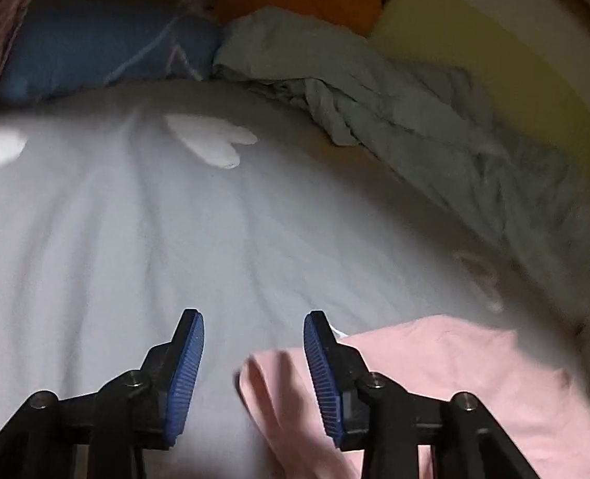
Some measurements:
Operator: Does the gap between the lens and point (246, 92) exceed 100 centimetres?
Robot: no
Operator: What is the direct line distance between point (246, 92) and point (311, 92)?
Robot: roughly 11.6 centimetres
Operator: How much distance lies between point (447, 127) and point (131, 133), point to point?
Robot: Roughly 60.3 centimetres.
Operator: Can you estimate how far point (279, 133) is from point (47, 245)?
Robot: Around 35.2 centimetres.
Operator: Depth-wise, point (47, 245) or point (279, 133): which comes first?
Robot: Pretty sure it's point (47, 245).
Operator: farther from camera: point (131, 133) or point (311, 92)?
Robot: Point (311, 92) is further away.
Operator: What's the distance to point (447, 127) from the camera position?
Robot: 59.7 centimetres, roughly.
